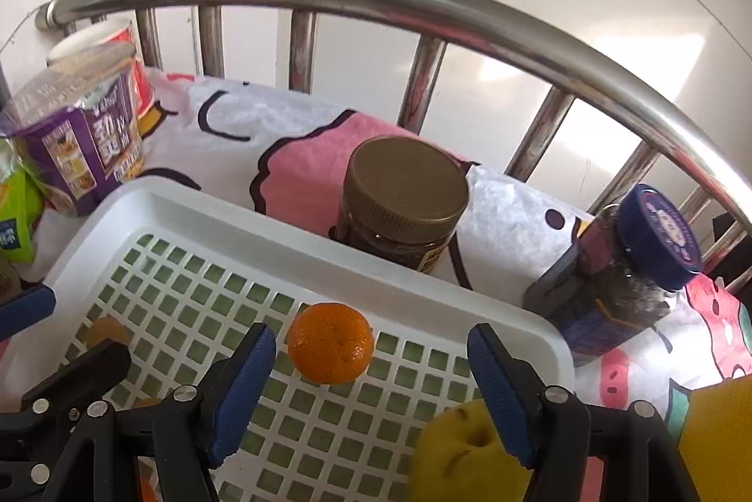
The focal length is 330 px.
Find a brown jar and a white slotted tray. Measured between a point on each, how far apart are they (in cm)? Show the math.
Brown jar: at (405, 194), depth ≈ 16.6 cm
White slotted tray: at (185, 267), depth ≈ 17.9 cm
Gap in the image plane ≈ 13.7 cm
Depth gap = 17.9 - 16.6 = 1.3 cm
Straight-line distance = √(gap in the image plane² + depth gap²) = √(13.7² + 1.3²) = 13.8 cm
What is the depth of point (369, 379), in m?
0.161
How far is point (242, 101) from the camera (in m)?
0.297
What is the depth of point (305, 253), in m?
0.170
